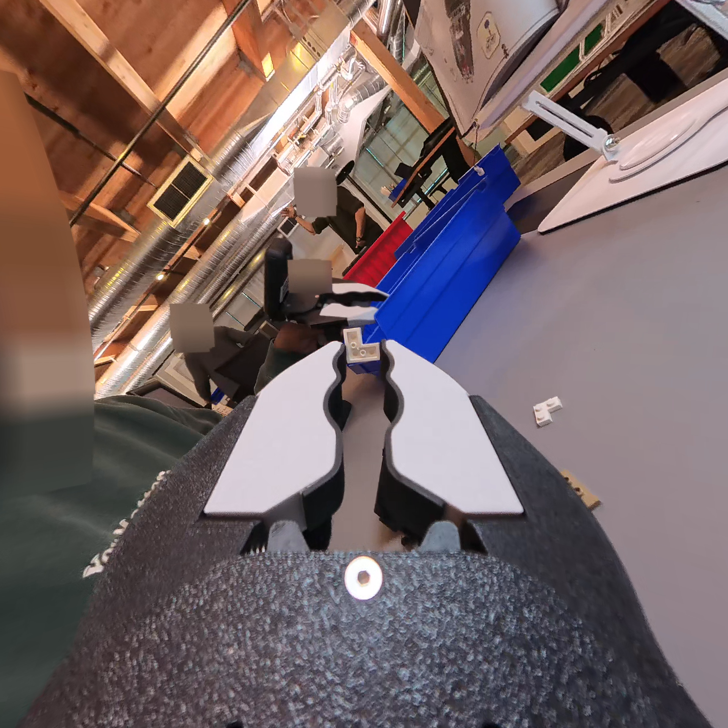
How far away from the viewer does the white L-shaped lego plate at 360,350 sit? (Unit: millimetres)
roughly 143mm

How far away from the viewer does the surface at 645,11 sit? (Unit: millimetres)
roughly 1092mm

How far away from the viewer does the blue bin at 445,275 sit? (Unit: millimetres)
roughly 399mm

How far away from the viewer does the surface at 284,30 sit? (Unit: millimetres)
roughly 3600mm

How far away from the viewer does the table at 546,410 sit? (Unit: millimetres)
roughly 196mm

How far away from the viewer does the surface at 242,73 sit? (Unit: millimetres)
roughly 3624mm

